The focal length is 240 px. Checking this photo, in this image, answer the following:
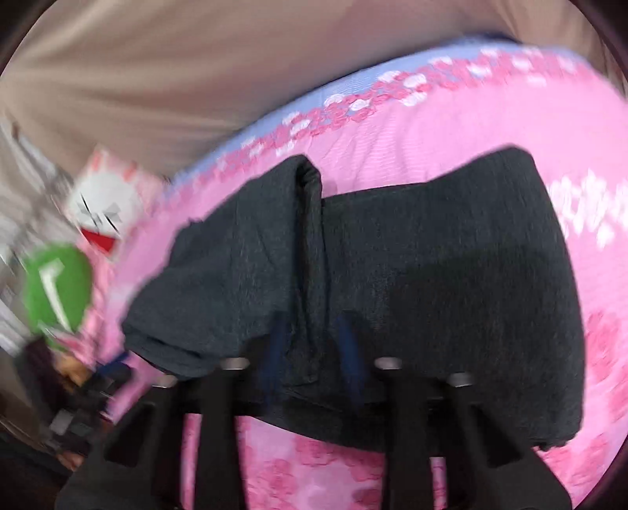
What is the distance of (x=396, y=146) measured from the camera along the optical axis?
0.717 feet

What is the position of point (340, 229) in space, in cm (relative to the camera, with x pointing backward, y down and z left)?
(-16.6, -1.8, -2.0)

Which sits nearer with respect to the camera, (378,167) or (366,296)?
(366,296)

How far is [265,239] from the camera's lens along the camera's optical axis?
169mm

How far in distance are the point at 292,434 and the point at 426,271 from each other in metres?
0.13

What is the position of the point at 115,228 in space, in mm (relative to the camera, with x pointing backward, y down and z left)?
(-602, -89, 651)

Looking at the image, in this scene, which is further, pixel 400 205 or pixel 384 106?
pixel 384 106

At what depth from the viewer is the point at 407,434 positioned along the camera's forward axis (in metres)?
0.04

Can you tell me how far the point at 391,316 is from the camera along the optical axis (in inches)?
4.96

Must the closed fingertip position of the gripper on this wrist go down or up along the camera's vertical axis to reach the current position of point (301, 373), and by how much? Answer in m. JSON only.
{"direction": "down", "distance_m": 0.034}

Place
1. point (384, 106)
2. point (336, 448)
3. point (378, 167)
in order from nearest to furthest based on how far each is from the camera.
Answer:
point (336, 448), point (378, 167), point (384, 106)

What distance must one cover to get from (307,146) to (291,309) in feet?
0.83

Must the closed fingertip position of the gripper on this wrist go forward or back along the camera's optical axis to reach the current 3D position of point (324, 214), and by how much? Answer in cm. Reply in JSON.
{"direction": "forward", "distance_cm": 4.9}

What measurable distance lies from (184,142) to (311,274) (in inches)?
24.75

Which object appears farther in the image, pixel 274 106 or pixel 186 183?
pixel 186 183

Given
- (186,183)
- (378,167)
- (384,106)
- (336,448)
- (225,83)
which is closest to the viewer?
(336,448)

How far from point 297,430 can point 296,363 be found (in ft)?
0.14

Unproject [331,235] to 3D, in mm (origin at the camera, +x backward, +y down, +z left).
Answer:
(-167, -14, -14)

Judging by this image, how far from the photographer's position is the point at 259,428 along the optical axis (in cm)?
14.0

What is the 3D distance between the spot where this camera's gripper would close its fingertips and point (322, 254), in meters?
0.05

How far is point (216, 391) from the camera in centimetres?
6.1

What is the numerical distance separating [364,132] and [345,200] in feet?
0.46

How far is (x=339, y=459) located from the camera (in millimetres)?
103

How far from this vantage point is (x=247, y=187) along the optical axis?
0.20m

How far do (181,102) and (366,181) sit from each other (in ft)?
1.59

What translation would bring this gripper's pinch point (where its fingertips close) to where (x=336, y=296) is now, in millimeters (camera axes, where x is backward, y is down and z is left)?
(-18, -11, -14)

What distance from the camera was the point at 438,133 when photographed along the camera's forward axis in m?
0.20
